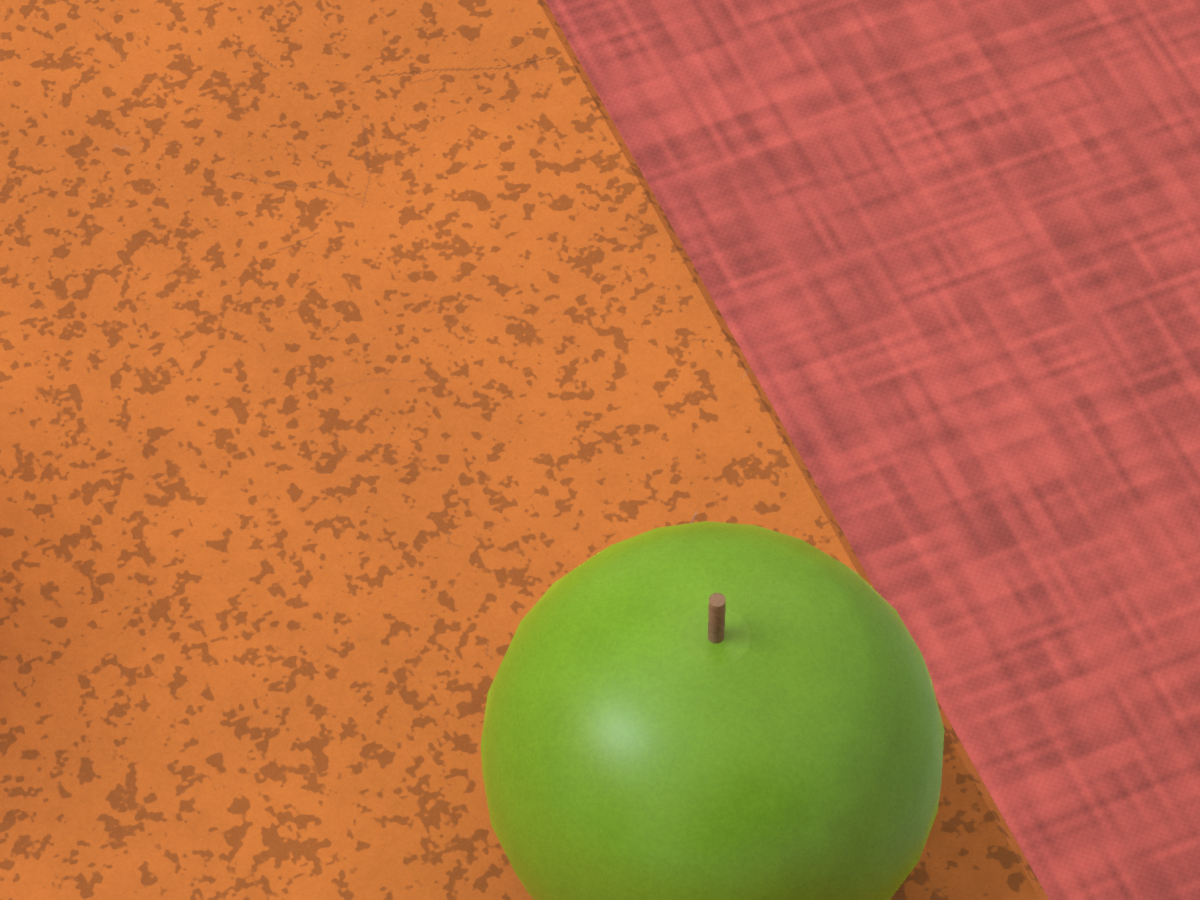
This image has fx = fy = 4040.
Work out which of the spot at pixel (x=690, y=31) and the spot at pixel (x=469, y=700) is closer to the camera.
The spot at pixel (x=469, y=700)
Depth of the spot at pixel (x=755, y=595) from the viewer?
61.7 cm
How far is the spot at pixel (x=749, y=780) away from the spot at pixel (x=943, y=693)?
82.1 cm
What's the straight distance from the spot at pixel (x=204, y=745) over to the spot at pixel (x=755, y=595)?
11.3 cm
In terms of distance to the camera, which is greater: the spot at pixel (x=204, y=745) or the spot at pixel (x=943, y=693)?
The spot at pixel (x=943, y=693)
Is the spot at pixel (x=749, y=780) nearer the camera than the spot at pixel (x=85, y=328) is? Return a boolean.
True
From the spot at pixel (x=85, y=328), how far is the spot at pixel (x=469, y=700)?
10.6 cm
